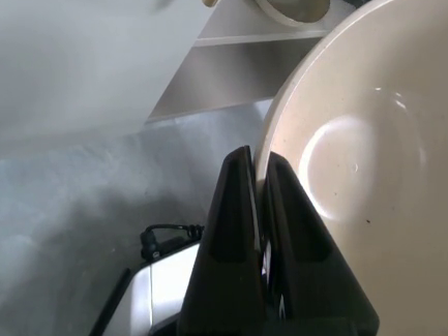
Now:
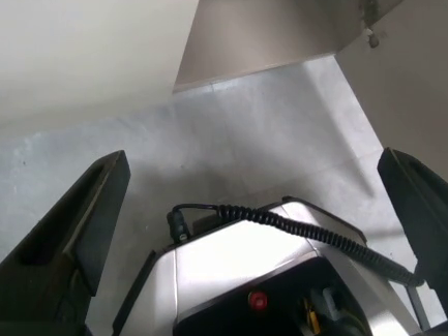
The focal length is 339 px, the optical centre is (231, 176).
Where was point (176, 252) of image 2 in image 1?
[151, 268]
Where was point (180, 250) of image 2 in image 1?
[154, 266]
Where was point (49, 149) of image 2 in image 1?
[14, 174]
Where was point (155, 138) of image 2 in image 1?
[120, 165]
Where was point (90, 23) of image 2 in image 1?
[101, 65]
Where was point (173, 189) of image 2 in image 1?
[137, 214]
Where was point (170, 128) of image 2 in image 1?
[134, 157]
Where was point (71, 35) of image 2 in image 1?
[82, 74]
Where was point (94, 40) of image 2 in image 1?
[98, 79]
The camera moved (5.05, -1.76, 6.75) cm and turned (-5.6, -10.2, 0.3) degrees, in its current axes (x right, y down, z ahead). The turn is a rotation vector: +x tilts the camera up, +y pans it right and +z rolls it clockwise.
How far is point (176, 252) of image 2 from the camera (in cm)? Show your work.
In image 1: (151, 268)
Lens distortion: small
Without the rotation = (151, 268) rotated by (5.6, 10.2, -0.3) degrees = (214, 232)
Parallax in x = 214 - 176 = 38 px
Pixels from centre = 214 - 231 = -17 px
Depth = (focal length * move right - pixels from centre * move ahead) / parallax = (339 * 5.05 - (-17) * 6.75) / 38 = (1711.95 - (-114.75)) / 38 = 1826.7 / 38 = 48.1 cm
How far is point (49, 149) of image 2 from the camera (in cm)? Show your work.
In image 1: (14, 174)
Lens distortion: small
Without the rotation = (14, 174) rotated by (5.6, 10.2, -0.3) degrees = (90, 143)
Parallax in x = 90 - 49 = 41 px
Pixels from centre = 90 - 231 = -141 px
Depth = (focal length * move right - pixels from centre * move ahead) / parallax = (339 * 5.05 - (-141) * 6.75) / 41 = (1711.95 - (-951.75)) / 41 = 2663.7 / 41 = 65.0 cm
